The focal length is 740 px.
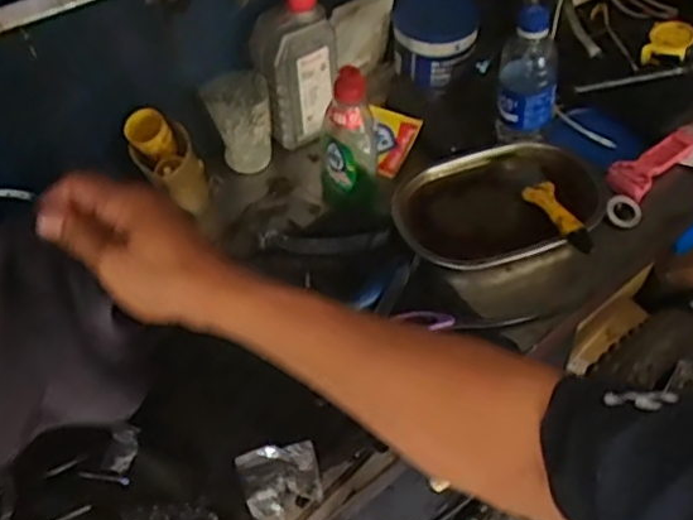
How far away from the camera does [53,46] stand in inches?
25.35

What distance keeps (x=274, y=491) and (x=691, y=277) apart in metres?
0.848

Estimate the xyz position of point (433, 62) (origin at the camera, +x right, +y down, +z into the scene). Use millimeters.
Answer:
(104, -235, 871)

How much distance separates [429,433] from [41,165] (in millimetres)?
464

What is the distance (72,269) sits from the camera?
1.571 feet

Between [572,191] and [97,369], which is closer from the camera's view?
[97,369]

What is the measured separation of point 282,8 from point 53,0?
0.733ft

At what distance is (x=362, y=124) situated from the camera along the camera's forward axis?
2.350ft

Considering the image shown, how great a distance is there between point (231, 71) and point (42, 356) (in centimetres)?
41.4

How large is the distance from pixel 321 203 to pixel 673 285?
2.190 ft

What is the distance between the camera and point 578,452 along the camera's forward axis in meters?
0.368

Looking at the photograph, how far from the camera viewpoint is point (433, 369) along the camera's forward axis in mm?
437

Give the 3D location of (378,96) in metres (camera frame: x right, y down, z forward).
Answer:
(0.040, -0.207, 0.930)

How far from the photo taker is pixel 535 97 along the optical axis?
78.3cm

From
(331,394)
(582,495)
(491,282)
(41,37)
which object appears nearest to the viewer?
(582,495)

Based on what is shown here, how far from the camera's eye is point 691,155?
0.799 m

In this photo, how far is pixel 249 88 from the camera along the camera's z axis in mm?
822

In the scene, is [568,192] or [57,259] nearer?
[57,259]

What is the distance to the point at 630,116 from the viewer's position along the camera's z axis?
0.822 m

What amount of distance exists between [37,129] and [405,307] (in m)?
0.367

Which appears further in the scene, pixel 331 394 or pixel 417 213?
pixel 417 213

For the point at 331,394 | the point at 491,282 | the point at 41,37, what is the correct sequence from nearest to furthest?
the point at 331,394, the point at 41,37, the point at 491,282

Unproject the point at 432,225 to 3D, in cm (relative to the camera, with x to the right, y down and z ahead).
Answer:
(9.0, -3.7, 77.3)
